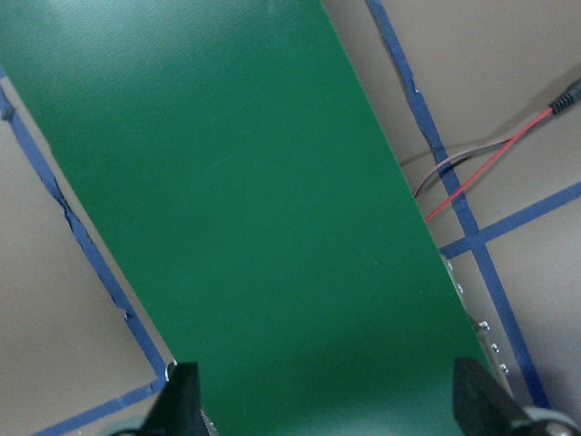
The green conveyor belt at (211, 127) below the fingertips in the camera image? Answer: No.
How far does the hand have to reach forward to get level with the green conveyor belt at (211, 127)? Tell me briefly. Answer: 2.1 inches from the fingertips.
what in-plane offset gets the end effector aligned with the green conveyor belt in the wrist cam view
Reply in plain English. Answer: 2.0 inches to the left and 3.8 inches up in the end effector's frame.
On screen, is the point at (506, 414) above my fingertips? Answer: No.
